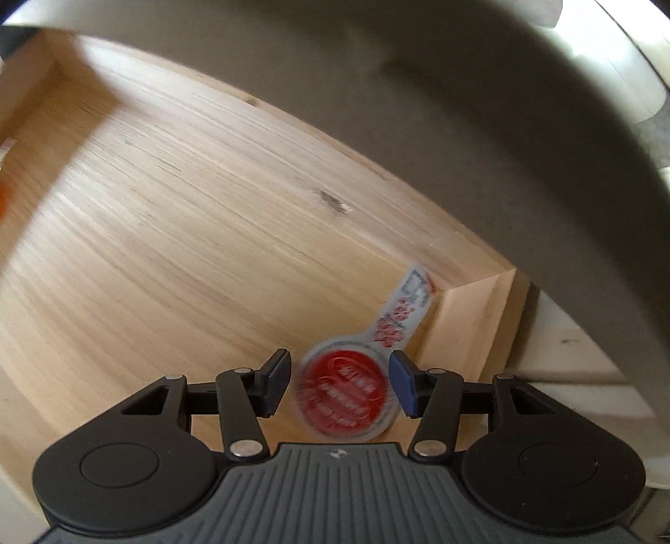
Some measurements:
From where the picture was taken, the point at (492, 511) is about 3.8 cm away.
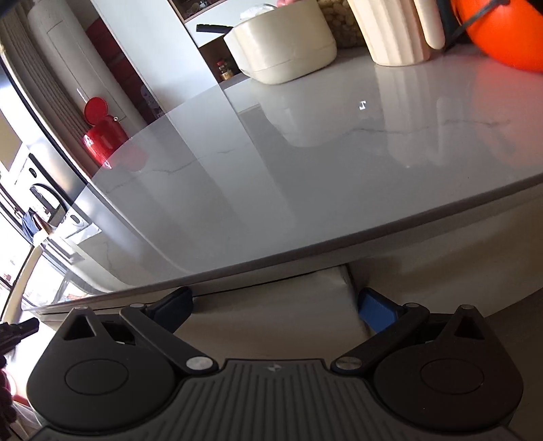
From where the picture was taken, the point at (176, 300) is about 10.6 cm away.
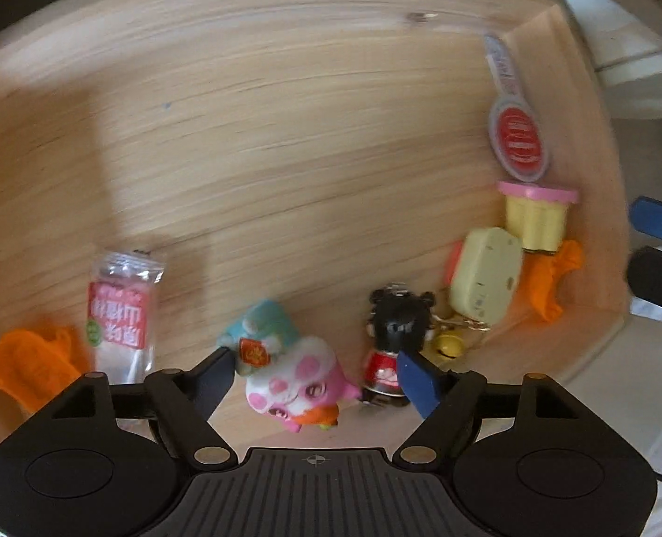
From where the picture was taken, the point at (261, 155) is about 16.2 cm away.
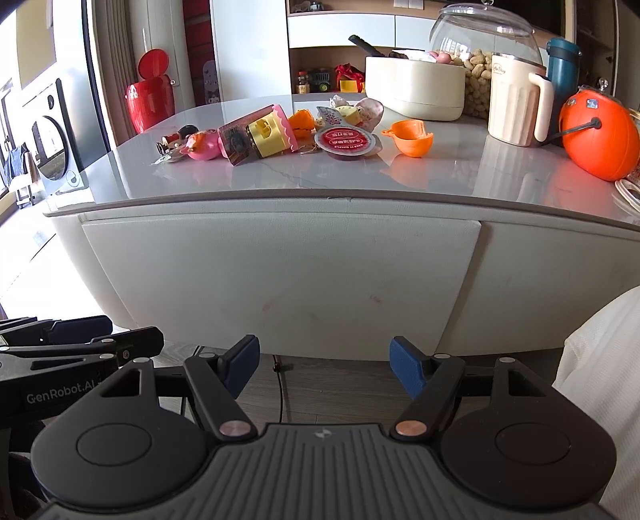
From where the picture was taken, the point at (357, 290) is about 30.3 cm away.
